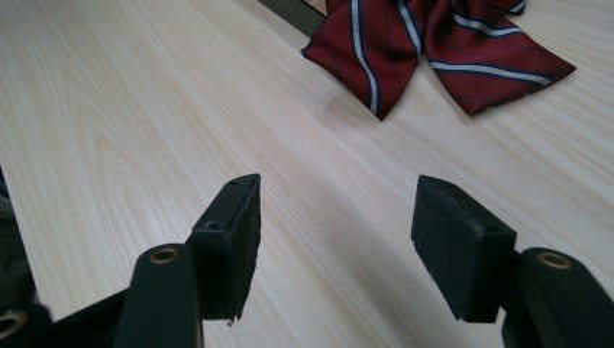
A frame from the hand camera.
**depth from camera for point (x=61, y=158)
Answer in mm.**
Around 222 millimeters

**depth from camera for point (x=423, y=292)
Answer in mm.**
Around 146 millimeters

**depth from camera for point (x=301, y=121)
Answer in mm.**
Around 197 millimeters

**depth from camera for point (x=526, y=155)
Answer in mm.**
Around 162 millimeters

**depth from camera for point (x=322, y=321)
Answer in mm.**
Around 148 millimeters

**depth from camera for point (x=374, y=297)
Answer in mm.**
Around 148 millimeters

